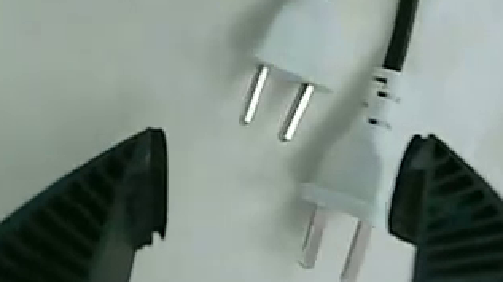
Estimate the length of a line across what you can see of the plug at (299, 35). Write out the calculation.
Actual size: about 2.2 cm
Opposite edges: (272, 21), (346, 61)
Apparent size = sqrt((346 - 272)^2 + (61 - 21)^2) = 84 px
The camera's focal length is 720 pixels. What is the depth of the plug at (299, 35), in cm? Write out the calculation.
Distance = focal length * actual size / apparent size = 720 * 2.2 / 84 = 18.9 cm
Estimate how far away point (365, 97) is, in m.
0.184
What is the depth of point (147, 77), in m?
0.188
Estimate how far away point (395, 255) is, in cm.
18.3
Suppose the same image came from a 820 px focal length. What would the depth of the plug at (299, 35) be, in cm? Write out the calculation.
Distance = focal length * actual size / apparent size = 820 * 2.2 / 84 = 21.5 cm
